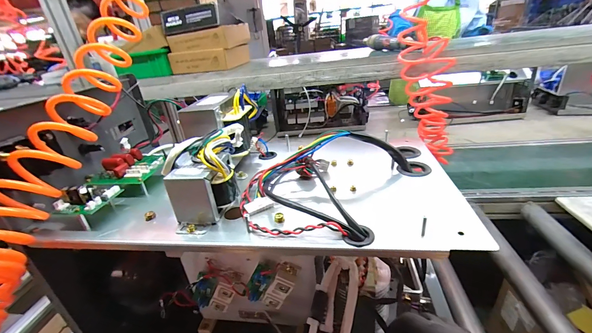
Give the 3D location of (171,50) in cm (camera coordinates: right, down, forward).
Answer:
(-33.3, -31.1, 73.4)

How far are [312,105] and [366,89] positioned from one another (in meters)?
0.730

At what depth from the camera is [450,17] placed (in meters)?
1.400

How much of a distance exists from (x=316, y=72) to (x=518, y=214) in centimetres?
67.9

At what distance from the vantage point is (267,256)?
1.218 ft

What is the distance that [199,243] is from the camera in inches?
10.92

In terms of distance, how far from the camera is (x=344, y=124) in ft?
4.559

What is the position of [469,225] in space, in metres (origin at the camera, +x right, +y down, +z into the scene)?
(0.161, 0.055, 0.255)

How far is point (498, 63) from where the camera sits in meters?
0.631

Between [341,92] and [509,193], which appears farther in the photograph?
[341,92]

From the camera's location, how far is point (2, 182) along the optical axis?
26.4 centimetres

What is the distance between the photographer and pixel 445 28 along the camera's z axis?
142.9cm

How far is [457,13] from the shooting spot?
4.585ft

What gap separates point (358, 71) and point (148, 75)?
56.1 centimetres

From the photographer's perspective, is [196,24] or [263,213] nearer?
[263,213]

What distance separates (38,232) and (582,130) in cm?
159.1

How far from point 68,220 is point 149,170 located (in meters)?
0.105

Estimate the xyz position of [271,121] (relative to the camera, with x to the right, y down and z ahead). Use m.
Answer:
(-0.140, -0.252, 1.551)

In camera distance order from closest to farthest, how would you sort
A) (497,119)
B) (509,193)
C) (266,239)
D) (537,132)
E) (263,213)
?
(266,239) → (263,213) → (509,193) → (537,132) → (497,119)

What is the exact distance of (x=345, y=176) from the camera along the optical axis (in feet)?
1.283

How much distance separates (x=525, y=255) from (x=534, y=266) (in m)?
0.065

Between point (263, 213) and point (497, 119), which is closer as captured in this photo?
point (263, 213)

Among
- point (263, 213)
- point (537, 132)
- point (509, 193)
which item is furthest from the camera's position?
point (537, 132)
